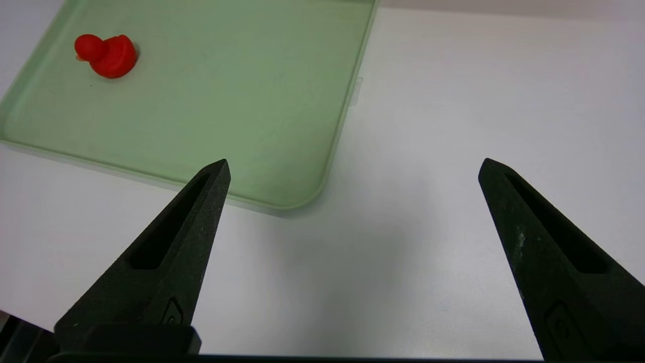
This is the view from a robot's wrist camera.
- How far is the green tray seen at column 234, row 92 from the red duck seen at column 111, row 53? I need it in millimeters. Just the number.
= 142
- What's the depth to the green tray? I need it in millimeters. Just the number.
= 315
- Planning a pinch grasp on the red duck: how wide is it? I need it in millimeters. Just the number.
= 37
